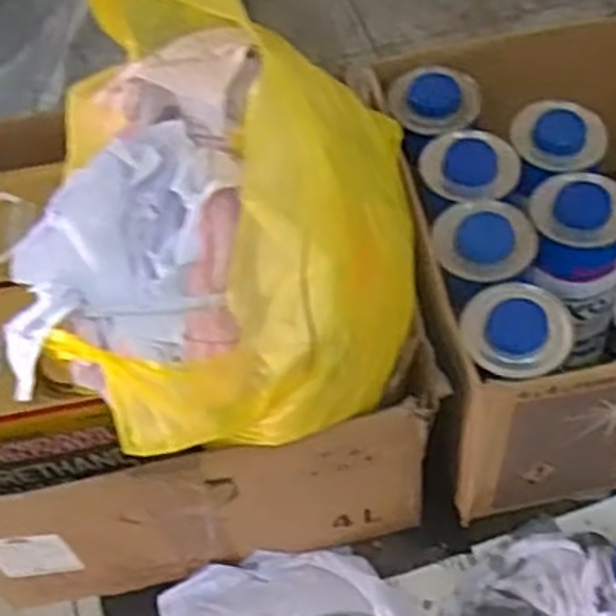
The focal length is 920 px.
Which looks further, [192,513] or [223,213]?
[192,513]

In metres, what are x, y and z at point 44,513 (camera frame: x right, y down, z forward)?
(-0.185, 0.146, 0.649)

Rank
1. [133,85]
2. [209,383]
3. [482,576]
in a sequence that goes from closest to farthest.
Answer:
1. [209,383]
2. [133,85]
3. [482,576]

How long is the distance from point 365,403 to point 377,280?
86 millimetres

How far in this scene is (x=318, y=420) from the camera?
595 mm

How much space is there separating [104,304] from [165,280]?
0.040m

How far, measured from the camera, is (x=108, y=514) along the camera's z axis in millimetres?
664

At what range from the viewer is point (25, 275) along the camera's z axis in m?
0.574

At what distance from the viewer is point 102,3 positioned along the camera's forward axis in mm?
632

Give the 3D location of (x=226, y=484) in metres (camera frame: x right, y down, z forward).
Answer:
(-0.059, 0.127, 0.657)

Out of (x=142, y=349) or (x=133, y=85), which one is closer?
(x=142, y=349)

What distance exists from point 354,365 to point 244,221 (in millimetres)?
111

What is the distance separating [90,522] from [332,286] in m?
0.268

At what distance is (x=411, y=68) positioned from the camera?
0.846m

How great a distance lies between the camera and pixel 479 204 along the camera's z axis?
728mm

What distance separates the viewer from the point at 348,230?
1.911ft

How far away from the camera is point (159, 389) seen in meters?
0.533

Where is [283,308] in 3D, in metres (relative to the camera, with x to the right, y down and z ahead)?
(-0.014, 0.002, 0.556)

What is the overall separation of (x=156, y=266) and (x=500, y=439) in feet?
0.954

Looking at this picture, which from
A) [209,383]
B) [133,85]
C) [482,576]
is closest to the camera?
[209,383]

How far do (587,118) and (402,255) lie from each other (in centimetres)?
24.3

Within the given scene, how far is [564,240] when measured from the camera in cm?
72.9

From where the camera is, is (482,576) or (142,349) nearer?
(142,349)
